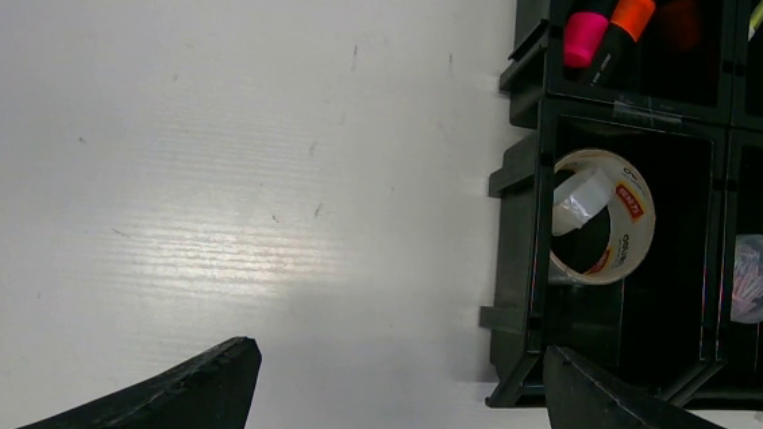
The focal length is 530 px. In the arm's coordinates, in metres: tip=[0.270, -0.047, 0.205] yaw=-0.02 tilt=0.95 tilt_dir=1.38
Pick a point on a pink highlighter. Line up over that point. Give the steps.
Pink highlighter: at (594, 6)
Spot straight below the gripper: (337, 333)
Error right in the picture ≈ 0.167 m
Error up in the picture ≈ 0.224 m
Picture right, in the arm's axes = (cos(yaw), sin(yaw)) = (cos(-0.02), sin(-0.02)) = (1.000, -0.020)
Picture up, in the arm's axes = (-sin(yaw), cos(yaw)) = (0.020, 1.000)
Move = error right · picture right + error up · picture up = 0.167 · (1.000, -0.020) + 0.224 · (0.020, 1.000) = (0.171, 0.221) m
Target = tip + move = (0.270, -0.047) + (0.171, 0.221) = (0.441, 0.174) m
Distance to move = √(0.171² + 0.221²) = 0.279 m
Already lined up (within 0.02 m)? 0.279 ≥ 0.02, so no
